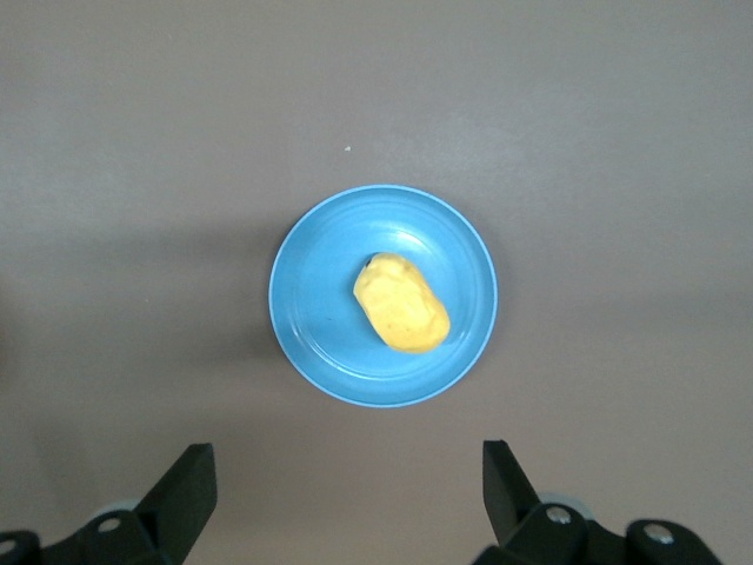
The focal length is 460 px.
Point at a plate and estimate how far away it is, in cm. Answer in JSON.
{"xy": [327, 338], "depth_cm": 41.5}
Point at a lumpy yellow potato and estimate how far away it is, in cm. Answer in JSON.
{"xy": [404, 311], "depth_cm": 35.8}
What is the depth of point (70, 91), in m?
0.381
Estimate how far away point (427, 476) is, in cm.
44.6
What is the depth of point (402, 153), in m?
0.388
